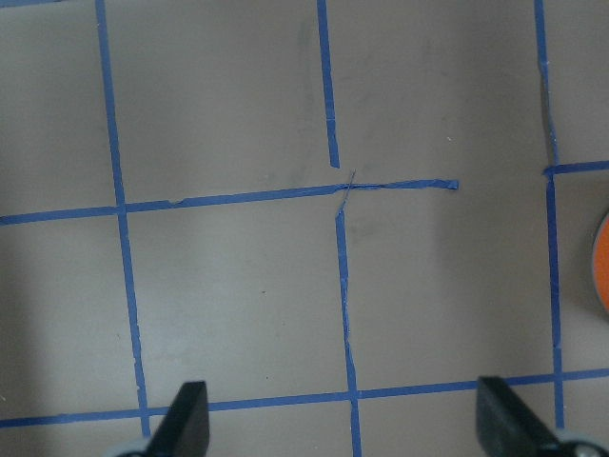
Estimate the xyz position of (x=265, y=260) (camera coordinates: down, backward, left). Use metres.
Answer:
(0.034, -0.501, 0.046)

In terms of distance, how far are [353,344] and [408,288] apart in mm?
90

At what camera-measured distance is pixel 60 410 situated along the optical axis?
1.694 feet

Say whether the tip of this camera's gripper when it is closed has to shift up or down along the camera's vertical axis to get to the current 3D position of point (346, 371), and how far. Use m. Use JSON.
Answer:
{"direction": "down", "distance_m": 0.106}

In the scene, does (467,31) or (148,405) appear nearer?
(467,31)

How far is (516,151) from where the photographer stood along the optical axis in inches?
19.32

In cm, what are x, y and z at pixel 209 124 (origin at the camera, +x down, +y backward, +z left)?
(-11.7, -48.9, 10.6)

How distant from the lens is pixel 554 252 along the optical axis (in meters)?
0.500

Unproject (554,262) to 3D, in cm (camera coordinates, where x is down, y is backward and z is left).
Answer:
(3.7, -50.1, -28.2)

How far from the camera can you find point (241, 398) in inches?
20.24

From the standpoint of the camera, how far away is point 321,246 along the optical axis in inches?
19.66

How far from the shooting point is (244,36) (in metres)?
0.481

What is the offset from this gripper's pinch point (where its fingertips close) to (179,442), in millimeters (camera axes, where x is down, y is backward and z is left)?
(-3, 47, 45)

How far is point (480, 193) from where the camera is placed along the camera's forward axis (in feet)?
1.622

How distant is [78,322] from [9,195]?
0.163 meters

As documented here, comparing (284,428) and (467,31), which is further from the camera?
(284,428)

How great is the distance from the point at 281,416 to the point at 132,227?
0.910ft

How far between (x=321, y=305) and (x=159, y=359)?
0.198m

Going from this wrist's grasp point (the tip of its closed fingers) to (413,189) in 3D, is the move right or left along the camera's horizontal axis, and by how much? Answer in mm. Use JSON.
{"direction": "right", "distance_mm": 108}

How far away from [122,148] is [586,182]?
1.706 ft

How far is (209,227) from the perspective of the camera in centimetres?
49.8

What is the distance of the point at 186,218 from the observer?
0.497m

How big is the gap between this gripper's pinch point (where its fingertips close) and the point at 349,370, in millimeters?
368

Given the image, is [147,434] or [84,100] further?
[147,434]

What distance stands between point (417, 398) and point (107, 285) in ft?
1.248
